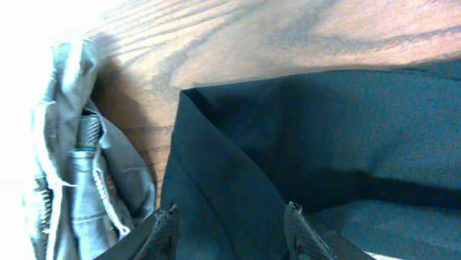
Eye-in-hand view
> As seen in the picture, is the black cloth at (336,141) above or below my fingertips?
above
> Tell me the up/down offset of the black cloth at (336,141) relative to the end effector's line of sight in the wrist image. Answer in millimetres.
4 up
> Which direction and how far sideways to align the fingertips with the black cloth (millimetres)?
64 to the right
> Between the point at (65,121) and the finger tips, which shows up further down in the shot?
the finger tips
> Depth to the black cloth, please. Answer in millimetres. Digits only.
142
